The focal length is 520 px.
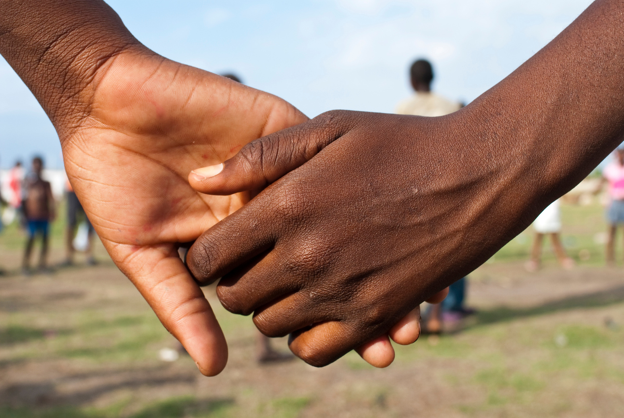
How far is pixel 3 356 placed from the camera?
5168 millimetres

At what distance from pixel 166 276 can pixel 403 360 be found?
3737mm

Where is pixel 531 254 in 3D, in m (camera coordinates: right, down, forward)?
(4.51, 0.93, 10.66)

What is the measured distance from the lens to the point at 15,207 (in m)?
13.8

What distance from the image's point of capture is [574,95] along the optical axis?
1523mm

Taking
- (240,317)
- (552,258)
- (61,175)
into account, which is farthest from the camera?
(61,175)

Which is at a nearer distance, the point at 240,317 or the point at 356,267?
the point at 356,267

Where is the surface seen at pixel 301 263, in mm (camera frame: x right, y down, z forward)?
(-32, 164, 1577)

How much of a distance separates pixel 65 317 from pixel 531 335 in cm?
568

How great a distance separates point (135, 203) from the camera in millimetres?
1775

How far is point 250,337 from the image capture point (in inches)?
227

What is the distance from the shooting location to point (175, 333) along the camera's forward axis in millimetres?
1715

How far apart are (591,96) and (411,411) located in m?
3.06

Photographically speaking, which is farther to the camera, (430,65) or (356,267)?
(430,65)

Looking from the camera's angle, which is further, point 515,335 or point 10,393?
point 515,335

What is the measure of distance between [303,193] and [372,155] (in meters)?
0.24

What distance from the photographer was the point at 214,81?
185 centimetres

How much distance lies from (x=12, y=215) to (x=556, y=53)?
19.8 metres

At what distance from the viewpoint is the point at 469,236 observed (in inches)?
62.9

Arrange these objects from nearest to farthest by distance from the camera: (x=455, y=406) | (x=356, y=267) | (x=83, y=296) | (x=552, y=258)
(x=356, y=267) → (x=455, y=406) → (x=83, y=296) → (x=552, y=258)

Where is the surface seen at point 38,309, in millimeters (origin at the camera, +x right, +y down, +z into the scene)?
(-3759, 1382, 7141)

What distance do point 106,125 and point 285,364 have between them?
3.67 meters

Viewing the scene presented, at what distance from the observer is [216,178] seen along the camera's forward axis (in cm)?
160
